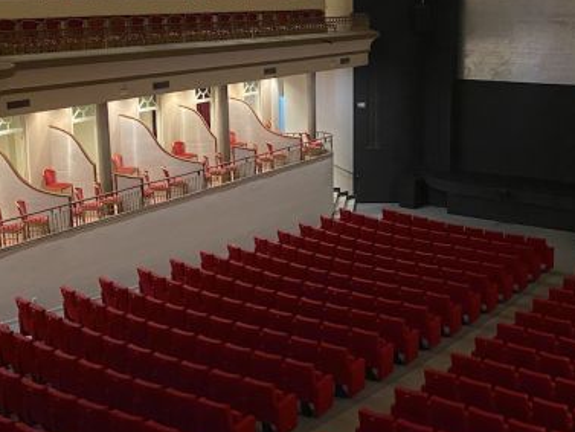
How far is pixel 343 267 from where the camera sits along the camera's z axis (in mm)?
15149

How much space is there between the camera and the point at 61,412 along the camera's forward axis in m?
9.56

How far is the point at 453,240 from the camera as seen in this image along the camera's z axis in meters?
16.9

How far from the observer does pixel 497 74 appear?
21255mm

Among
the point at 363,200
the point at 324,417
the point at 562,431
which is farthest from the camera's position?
the point at 363,200

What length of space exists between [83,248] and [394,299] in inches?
227

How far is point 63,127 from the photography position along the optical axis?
1760 centimetres

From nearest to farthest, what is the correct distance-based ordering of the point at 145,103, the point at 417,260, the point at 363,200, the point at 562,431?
the point at 562,431, the point at 417,260, the point at 145,103, the point at 363,200

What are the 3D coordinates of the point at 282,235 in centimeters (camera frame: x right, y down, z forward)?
(-8, 41, 1735)

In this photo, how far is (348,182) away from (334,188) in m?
0.45

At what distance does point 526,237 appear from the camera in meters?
17.8

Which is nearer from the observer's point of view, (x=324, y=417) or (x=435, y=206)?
(x=324, y=417)

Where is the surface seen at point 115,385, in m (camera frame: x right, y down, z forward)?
(-1.99, 1.98, 10.01)

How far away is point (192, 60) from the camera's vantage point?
17.6 m

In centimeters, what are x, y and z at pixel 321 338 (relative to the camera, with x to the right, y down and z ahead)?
(50, 176, 1192)

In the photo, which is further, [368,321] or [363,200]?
[363,200]

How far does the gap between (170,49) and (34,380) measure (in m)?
7.83

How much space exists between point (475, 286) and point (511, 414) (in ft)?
16.3

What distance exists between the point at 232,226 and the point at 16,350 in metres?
7.69

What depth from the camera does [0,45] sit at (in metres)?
14.2

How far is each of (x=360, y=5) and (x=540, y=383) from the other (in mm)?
15097

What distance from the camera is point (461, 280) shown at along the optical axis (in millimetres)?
14340

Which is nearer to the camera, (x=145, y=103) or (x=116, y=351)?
(x=116, y=351)
